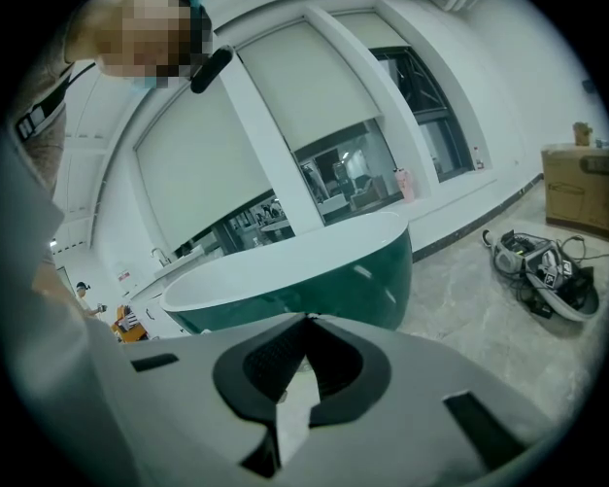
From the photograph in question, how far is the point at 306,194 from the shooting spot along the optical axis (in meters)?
0.955

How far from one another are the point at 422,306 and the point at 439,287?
0.575 feet

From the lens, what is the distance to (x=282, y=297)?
0.397 m

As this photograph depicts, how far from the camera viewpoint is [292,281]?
394mm

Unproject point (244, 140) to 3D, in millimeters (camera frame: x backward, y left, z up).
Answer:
(-989, 484, 824)

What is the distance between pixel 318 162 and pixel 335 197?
1.146 ft

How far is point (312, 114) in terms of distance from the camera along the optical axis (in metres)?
0.889

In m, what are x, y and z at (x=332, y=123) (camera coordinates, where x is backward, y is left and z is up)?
(-0.897, -0.207, 0.881)

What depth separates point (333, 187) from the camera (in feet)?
4.109

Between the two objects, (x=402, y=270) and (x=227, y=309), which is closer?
(x=227, y=309)

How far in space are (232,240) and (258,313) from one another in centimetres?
124.9

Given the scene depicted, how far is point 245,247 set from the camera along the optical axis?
1564mm

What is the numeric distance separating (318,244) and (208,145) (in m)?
1.282

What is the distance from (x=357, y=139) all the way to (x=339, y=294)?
51.83 inches

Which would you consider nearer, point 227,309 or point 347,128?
point 227,309

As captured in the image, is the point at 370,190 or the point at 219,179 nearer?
the point at 219,179

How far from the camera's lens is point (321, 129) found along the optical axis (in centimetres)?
92.0

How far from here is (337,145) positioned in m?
1.129

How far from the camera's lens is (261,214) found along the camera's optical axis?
1437 millimetres

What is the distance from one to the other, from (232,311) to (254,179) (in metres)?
1.000

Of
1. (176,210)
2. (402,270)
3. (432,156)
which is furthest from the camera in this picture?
(176,210)

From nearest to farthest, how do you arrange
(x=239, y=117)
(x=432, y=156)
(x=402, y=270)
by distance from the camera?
(x=402, y=270) < (x=239, y=117) < (x=432, y=156)

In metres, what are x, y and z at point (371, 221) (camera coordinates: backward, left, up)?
(-0.782, -0.377, 0.125)
